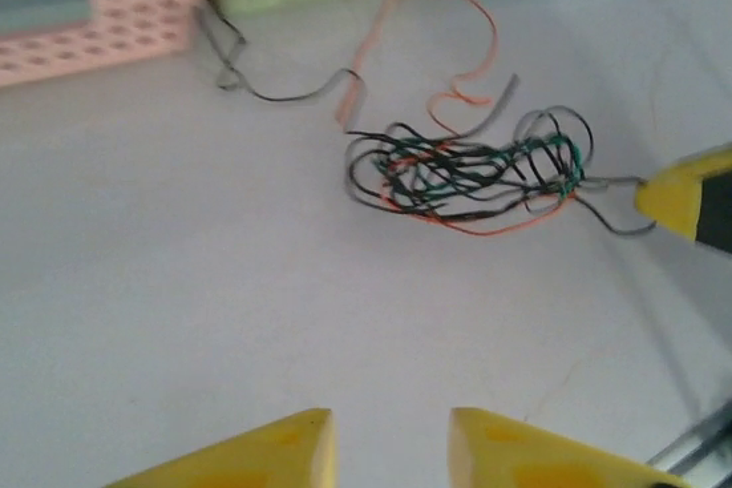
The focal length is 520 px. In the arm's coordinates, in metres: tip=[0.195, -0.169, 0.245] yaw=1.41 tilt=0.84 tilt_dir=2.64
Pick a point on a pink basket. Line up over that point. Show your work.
Pink basket: pixel (141, 8)
Spot straight below the gripper: (252, 425)
Error right in the picture: about -0.083 m
Error up in the picture: about 0.216 m
Picture right, in the arm's axes = (cos(yaw), sin(yaw)) = (cos(1.41), sin(1.41)) = (0.160, 0.987)
Picture up, in the arm's axes = (-sin(yaw), cos(yaw)) = (-0.987, 0.160)
Move = error right * picture right + error up * picture up = -0.083 * (0.160, 0.987) + 0.216 * (-0.987, 0.160) = (-0.226, -0.047) m
Target = tip + move = (0.195, -0.169) + (-0.226, -0.047) = (-0.031, -0.216) m
Length of the move = sqrt((-0.226)^2 + (-0.047)^2) = 0.231 m
Lined up before the move (within 0.02 m)? 0.231 >= 0.02, so no
